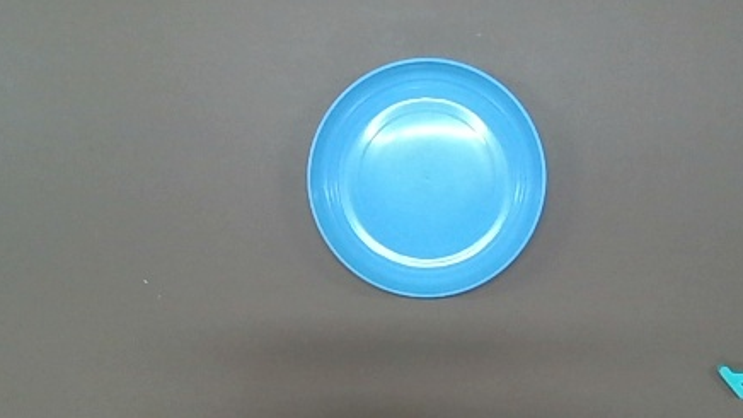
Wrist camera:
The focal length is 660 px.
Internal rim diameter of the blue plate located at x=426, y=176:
183 millimeters
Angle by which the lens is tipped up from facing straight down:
5 degrees
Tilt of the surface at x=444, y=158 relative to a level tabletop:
1 degree
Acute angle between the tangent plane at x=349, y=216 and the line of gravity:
70 degrees
